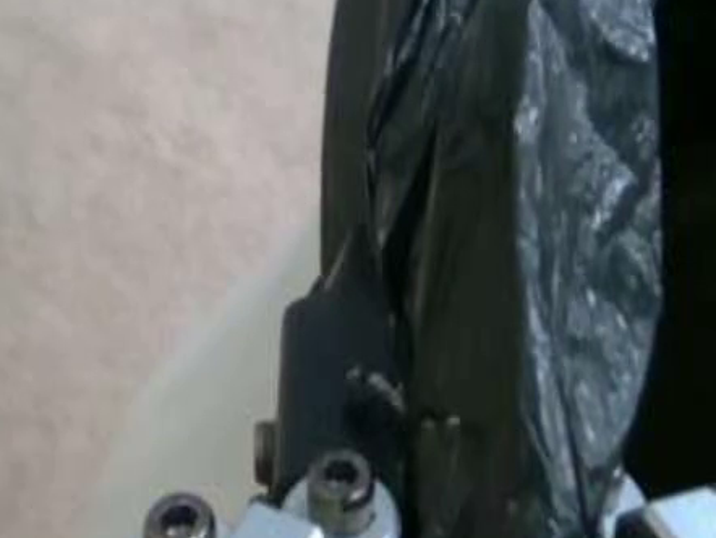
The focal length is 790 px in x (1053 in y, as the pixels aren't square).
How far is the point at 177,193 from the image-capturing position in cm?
74.1

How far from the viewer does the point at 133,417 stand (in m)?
0.588

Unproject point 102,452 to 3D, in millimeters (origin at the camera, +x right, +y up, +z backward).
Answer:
(-184, -99, -560)

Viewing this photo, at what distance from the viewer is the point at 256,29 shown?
951 mm

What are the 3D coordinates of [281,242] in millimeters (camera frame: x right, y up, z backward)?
(-75, 19, -759)

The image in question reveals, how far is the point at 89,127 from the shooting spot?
29.33 inches

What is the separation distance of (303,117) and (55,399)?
40.5 centimetres

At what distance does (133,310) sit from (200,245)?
3.62 inches

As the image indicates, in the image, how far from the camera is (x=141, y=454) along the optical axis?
1.877 feet

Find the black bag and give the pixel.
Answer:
(530, 193)

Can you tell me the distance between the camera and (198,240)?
0.718m

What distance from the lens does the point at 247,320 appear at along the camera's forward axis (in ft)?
2.242

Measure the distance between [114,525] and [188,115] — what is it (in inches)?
14.75

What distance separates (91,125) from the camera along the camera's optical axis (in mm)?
745
